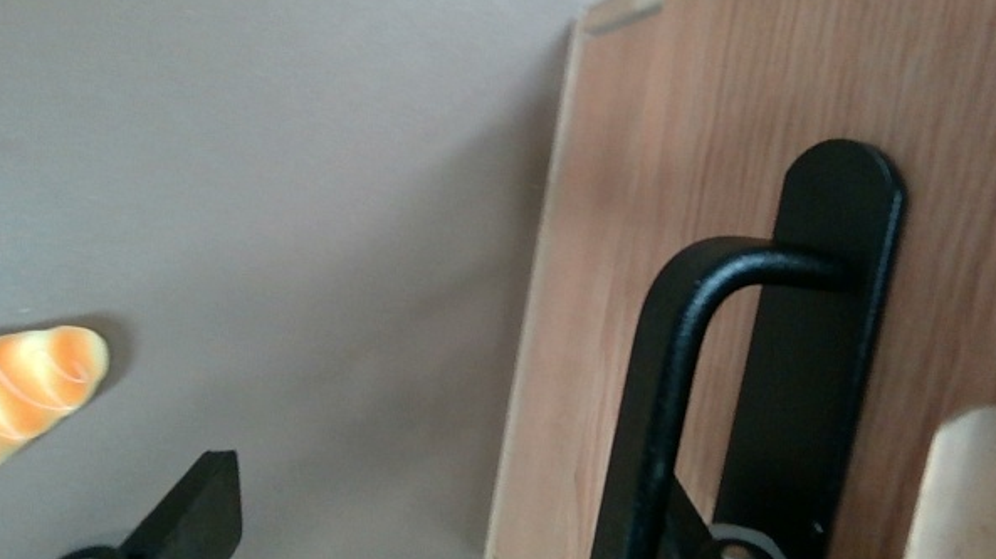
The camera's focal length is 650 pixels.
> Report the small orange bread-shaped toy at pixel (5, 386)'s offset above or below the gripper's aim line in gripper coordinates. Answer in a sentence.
The up/down offset of the small orange bread-shaped toy at pixel (5, 386) from the tool axis, in gripper coordinates, is 0.051 meters down.
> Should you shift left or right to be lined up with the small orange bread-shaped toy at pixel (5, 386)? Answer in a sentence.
Measured against the claw, the small orange bread-shaped toy at pixel (5, 386) lies left.
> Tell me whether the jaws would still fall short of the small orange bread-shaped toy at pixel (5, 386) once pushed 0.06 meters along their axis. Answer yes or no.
Yes
